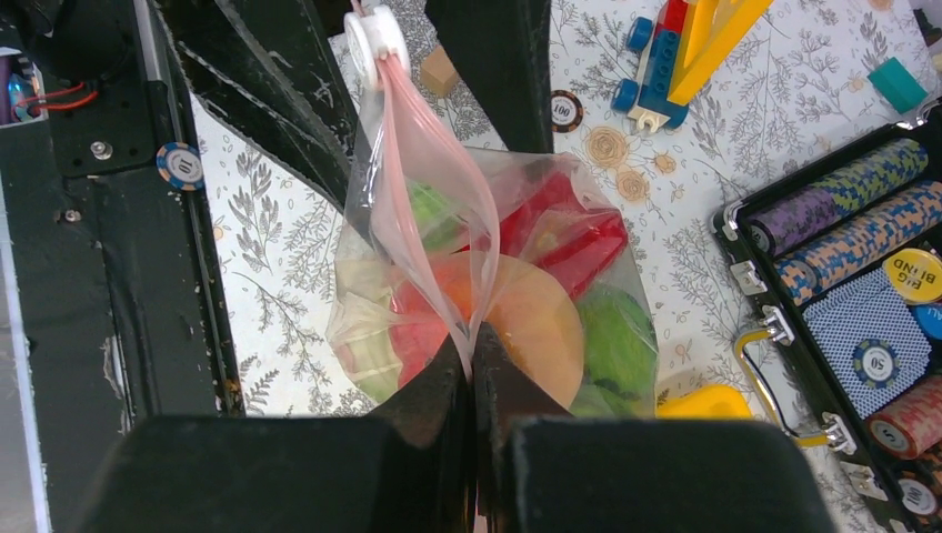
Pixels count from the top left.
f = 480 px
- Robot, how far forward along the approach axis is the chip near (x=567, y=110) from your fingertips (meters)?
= 0.299
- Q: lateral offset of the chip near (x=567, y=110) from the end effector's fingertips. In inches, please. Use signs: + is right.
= +3.2
